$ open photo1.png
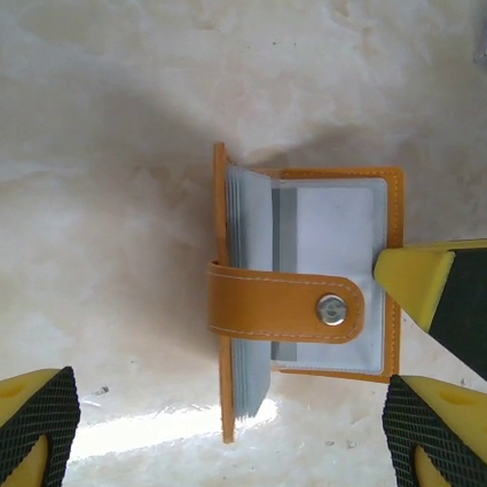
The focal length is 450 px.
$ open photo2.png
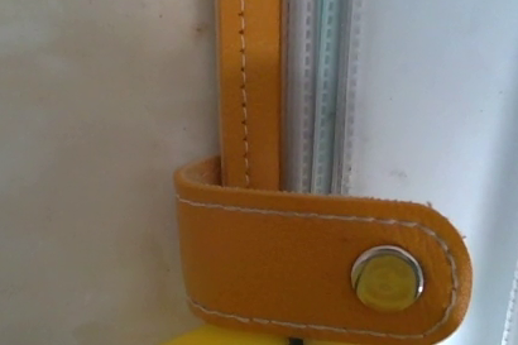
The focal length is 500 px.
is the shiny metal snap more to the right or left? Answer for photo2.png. right
